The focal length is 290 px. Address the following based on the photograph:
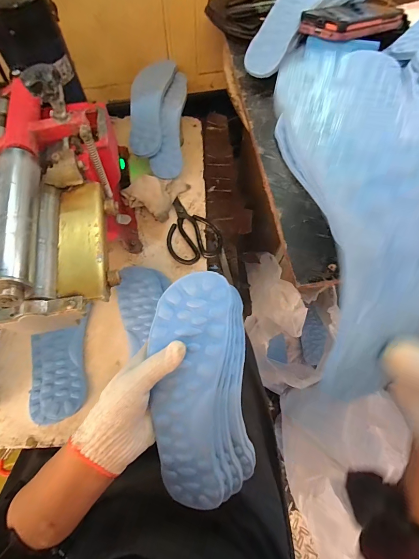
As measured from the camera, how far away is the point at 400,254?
16.2cm

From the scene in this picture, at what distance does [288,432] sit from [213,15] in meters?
0.931

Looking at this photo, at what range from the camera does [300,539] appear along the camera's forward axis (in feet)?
2.866

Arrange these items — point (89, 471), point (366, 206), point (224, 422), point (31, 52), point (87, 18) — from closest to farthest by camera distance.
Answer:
point (366, 206) → point (89, 471) → point (224, 422) → point (31, 52) → point (87, 18)

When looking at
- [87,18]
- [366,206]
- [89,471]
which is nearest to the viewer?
[366,206]

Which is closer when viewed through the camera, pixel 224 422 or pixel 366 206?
pixel 366 206

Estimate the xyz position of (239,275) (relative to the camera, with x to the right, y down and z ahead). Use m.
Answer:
(0.058, -0.007, 0.551)

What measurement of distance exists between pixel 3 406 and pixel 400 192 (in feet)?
1.838

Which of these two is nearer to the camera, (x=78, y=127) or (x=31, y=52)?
(x=78, y=127)

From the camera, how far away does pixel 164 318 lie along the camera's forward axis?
11.91 inches

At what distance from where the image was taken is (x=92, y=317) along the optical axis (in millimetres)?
489

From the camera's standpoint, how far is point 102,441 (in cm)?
25.2

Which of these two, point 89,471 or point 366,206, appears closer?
point 366,206

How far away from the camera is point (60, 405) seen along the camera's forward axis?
42.2cm

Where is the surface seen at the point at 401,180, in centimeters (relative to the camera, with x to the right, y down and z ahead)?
(10.7, -5.5, 16.1)

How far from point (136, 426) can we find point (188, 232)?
37.3cm

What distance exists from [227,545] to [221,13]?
2.550ft

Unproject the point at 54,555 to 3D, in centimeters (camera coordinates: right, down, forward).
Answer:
(-13.8, 24.6, 25.8)

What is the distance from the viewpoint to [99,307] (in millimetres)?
493

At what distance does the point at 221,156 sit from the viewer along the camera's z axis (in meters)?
0.685

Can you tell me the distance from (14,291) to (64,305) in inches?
1.86

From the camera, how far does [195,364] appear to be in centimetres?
28.5

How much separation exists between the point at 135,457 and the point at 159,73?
2.023 ft
